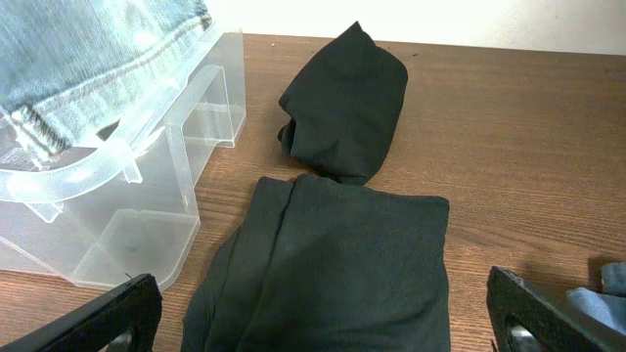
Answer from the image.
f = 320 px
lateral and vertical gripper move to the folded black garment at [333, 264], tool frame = right: 16 millimetres, then down: 82 millimetres
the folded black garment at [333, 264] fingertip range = 137 millimetres
